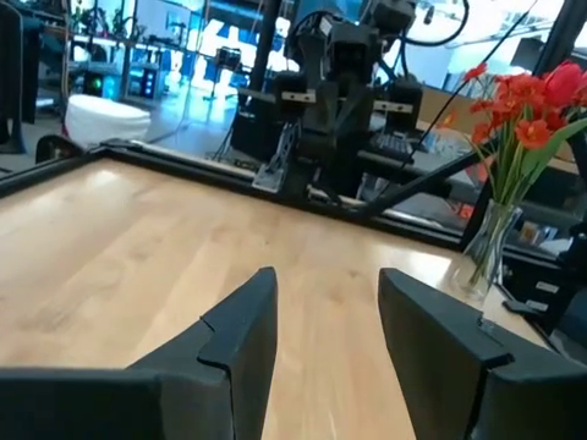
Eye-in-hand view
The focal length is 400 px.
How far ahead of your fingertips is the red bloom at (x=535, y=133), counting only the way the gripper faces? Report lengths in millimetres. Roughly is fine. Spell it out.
three hundred thirty-nine millimetres
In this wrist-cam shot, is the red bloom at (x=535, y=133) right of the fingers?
yep
